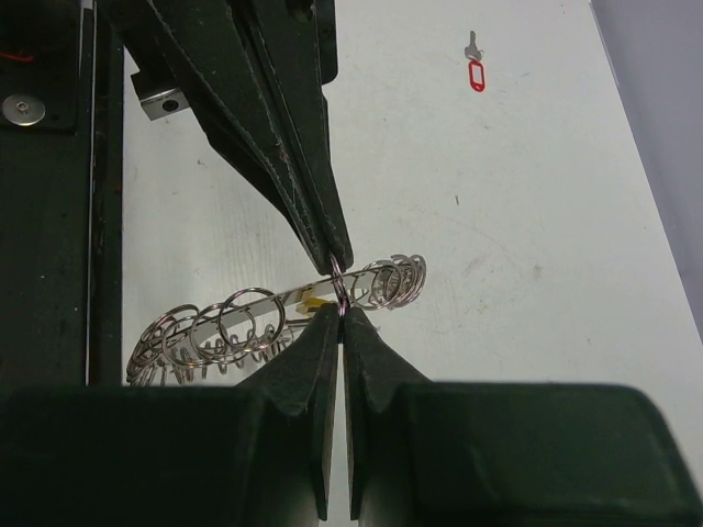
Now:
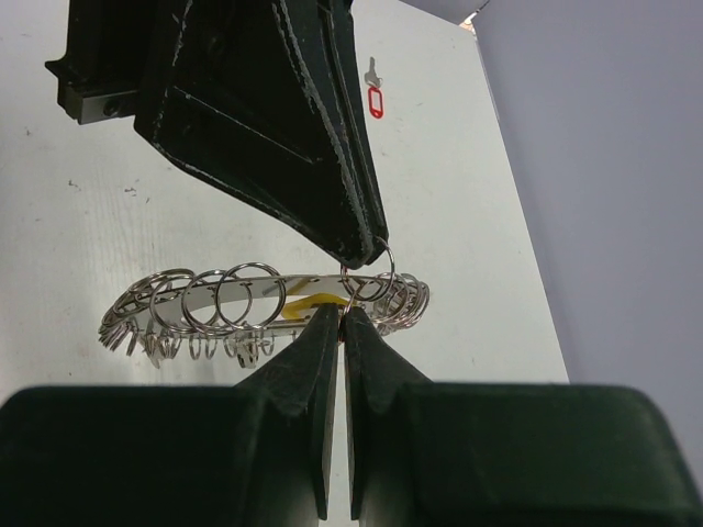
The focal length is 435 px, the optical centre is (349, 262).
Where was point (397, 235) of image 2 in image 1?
[499, 210]
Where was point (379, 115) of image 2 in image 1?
[481, 89]
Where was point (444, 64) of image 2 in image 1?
[552, 30]
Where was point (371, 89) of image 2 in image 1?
[472, 63]
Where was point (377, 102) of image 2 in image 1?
[478, 75]
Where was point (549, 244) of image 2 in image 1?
[684, 218]
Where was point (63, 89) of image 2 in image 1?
moved
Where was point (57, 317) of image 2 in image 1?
[189, 277]
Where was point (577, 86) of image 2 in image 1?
out of view
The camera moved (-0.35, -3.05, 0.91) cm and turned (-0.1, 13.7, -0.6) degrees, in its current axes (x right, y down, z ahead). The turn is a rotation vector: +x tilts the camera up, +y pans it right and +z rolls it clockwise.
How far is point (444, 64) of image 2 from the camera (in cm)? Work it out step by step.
Same point in image 1: (552, 30)
Lens distortion: small
Corrected for the turn = (552, 30) rotated by (0.1, -13.7, 0.6) degrees = (438, 48)
Shift in y = 48 - 64 = -16 px
Pixels from centre = 48 - 262 = -214 px
Depth = (focal length · move down - pixels from centre · move ahead) / shift = (435 · (-3.05) - (-214) · 0.91) / (-16) = (-1326.75 - (-194.74)) / (-16) = -1132.01 / (-16) = 70.8 cm
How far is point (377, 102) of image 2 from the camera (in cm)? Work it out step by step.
Same point in image 1: (478, 75)
Lens distortion: small
Corrected for the turn = (478, 75) rotated by (0.1, -13.7, 0.6) degrees = (372, 82)
Shift in y = 82 - 102 = -20 px
Pixels from centre = 82 - 262 = -180 px
Depth = (focal length · move down - pixels from centre · move ahead) / shift = (435 · (-3.05) - (-180) · 0.91) / (-20) = (-1326.75 - (-163.8)) / (-20) = -1162.95 / (-20) = 58.1 cm
